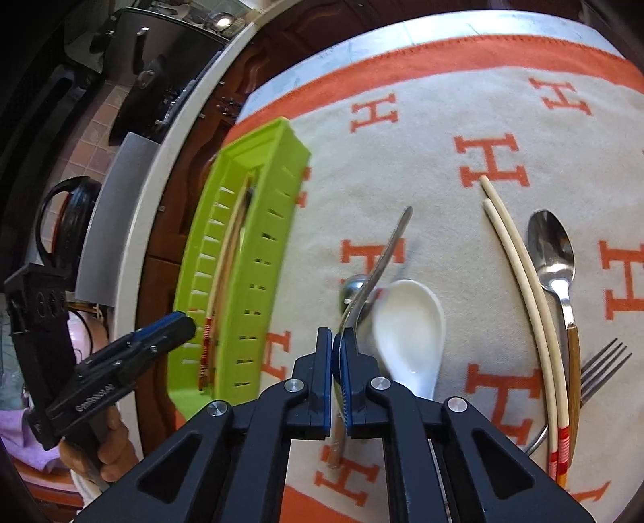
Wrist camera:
1. I need the depth offset of the spot at (x=157, y=383) relative to the spot at (x=328, y=230), please. Roughly is fine.
by 178mm
2. Give me the range from the camera to the spot at (x=168, y=414). Roughly is fine.
It's 370mm away.
3. The spot at (x=413, y=268) is how far from the camera? Roughly is fine.
Maybe 143mm.
4. Say which is more distant from the camera: the spot at (x=330, y=447) or the spot at (x=316, y=389).
The spot at (x=330, y=447) lies farther out.
